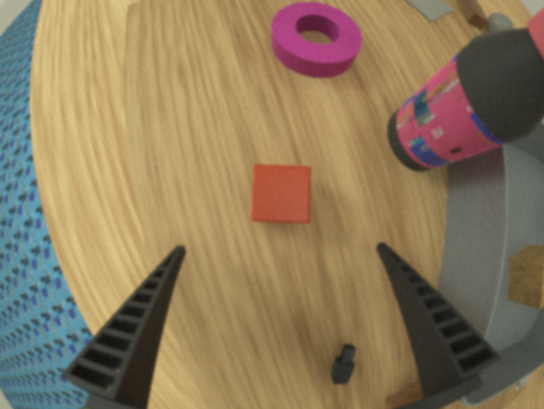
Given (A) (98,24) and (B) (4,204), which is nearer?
(A) (98,24)

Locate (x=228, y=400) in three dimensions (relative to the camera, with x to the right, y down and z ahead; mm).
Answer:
(-31, 148, 136)

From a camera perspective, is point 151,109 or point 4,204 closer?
point 151,109

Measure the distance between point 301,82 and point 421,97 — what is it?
82mm

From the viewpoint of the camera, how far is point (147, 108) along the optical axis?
14.9 cm

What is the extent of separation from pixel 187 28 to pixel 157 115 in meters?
0.086

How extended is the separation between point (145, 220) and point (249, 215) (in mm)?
71

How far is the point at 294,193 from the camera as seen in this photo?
116 mm

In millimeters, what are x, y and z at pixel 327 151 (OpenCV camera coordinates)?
(36, -33, 147)

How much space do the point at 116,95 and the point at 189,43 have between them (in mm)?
73

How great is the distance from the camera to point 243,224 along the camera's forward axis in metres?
0.144

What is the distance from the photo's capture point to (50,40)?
0.157 meters

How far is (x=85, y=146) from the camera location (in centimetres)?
14.7

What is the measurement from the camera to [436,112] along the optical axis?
9.1cm

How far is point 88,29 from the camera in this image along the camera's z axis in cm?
15.6

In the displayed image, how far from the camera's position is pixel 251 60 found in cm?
15.1
